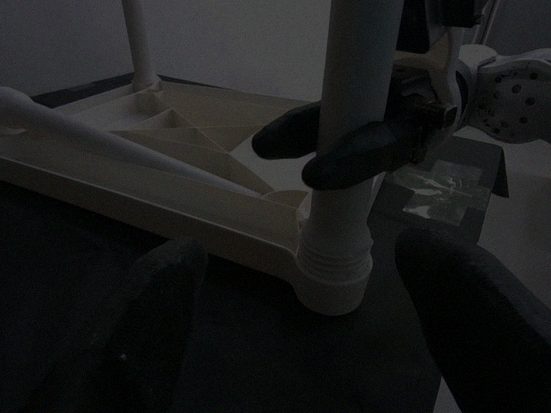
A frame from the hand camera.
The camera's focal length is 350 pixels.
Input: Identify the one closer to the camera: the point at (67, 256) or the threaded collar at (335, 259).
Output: It's the threaded collar at (335, 259).
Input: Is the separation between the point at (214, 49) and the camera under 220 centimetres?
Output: yes
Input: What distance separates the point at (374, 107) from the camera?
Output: 19.4 centimetres or so.
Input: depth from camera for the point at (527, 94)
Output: It's roughly 25.2 centimetres from the lens.
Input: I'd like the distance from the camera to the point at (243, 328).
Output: Estimated at 26.2 centimetres.
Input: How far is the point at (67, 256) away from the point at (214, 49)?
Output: Best guess: 79.2 centimetres.
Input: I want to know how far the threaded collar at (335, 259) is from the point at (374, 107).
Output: That's roughly 10.5 centimetres.
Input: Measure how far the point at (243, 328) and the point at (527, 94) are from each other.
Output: Approximately 26.7 centimetres.
